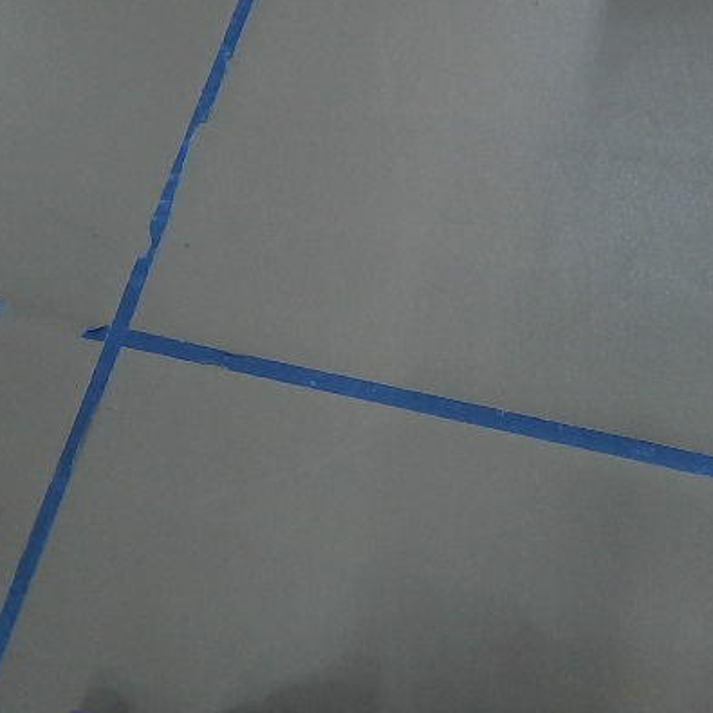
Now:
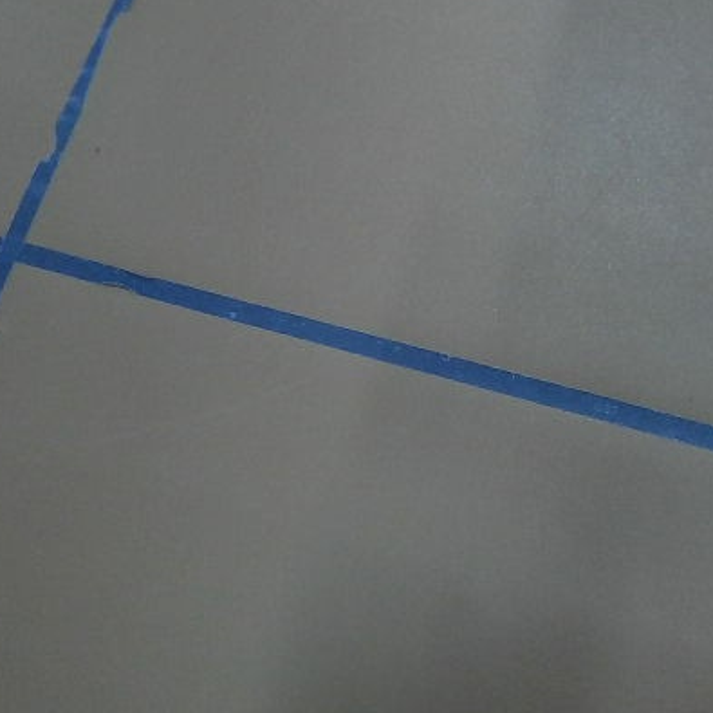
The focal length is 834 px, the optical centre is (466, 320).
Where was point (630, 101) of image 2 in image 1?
[649, 178]
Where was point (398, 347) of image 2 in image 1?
[458, 405]
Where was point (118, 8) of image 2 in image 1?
[197, 120]
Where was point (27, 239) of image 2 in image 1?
[131, 326]
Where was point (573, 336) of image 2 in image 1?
[611, 388]
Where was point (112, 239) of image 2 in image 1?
[204, 322]
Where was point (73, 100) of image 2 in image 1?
[163, 202]
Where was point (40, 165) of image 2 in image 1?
[138, 261]
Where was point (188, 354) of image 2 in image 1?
[276, 420]
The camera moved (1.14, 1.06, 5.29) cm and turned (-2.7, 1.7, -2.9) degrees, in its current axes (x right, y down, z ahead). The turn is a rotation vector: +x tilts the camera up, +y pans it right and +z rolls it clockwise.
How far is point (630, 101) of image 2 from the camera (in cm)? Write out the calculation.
Same point in image 1: (649, 178)
Lens distortion: small
Without the rotation = (649, 178) rotated by (2.7, -1.7, 2.9) degrees = (633, 147)
Shift in y = 147 - 101 = 46 px
Pixels from centre = 147 - 320 = -173 px
Depth = (focal length × move down - pixels from centre × move ahead) / shift = (834 × 1.06 - (-173) × 5.29) / 46 = (884.04 - (-915.17)) / 46 = 1799.21 / 46 = 39.1 cm
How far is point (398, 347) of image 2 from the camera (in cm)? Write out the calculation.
Same point in image 1: (458, 405)
Lens distortion: small
Without the rotation = (458, 405) rotated by (2.7, -1.7, 2.9) degrees = (430, 364)
Shift in x = 430 - 398 = 32 px
Pixels from centre = 430 - 466 = -36 px
Depth = (focal length × move right - pixels from centre × move ahead) / shift = (834 × 1.14 - (-36) × 5.29) / 32 = (950.76 - (-190.44)) / 32 = 1141.2 / 32 = 35.7 cm
